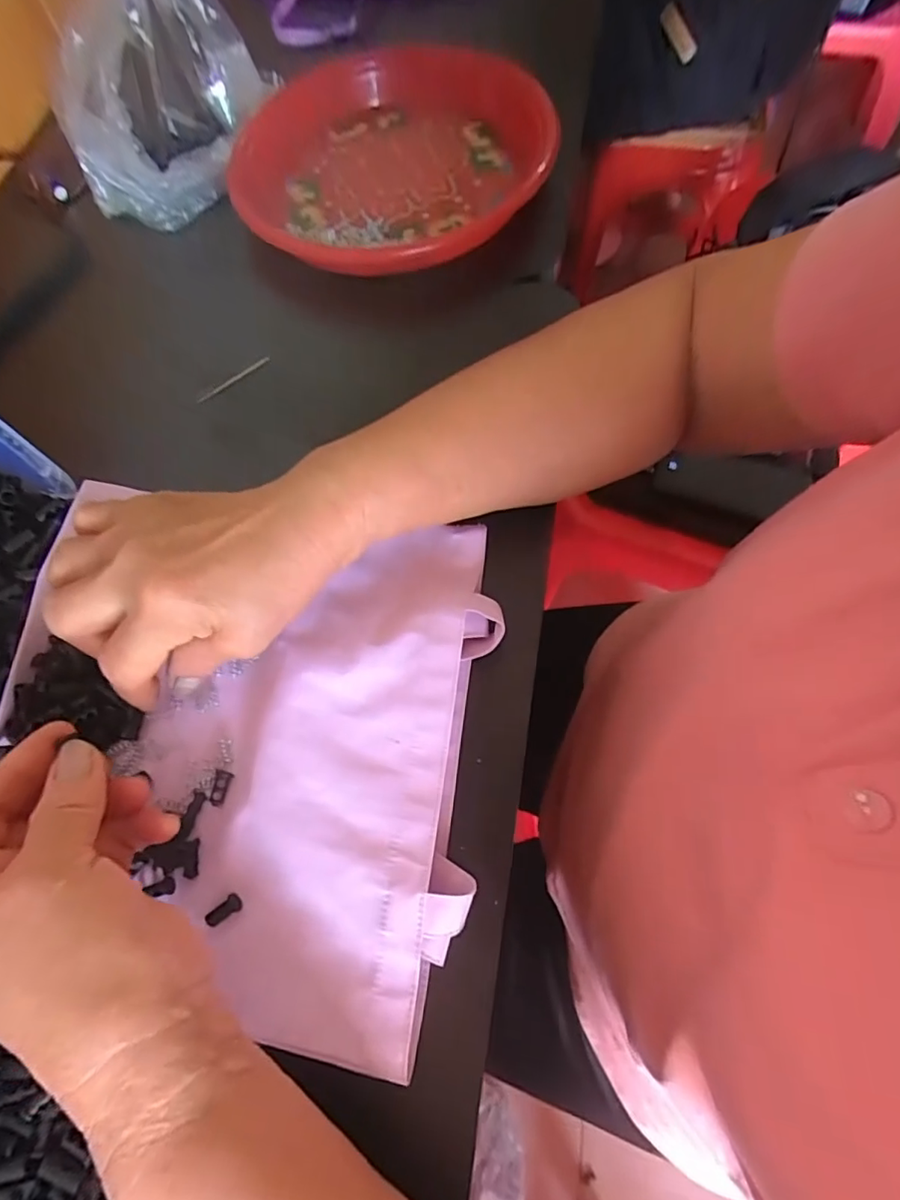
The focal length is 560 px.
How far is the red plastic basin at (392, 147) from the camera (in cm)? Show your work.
Edge pixels: (228, 193), (560, 126)
Actual size ≈ 25.0 cm
Size in the image = √((560 - 228)² + (193 - 126)²) = 339 px
Depth = focal length · actual size / size in the image = 560 · 25.0 / 339 = 41.3 cm
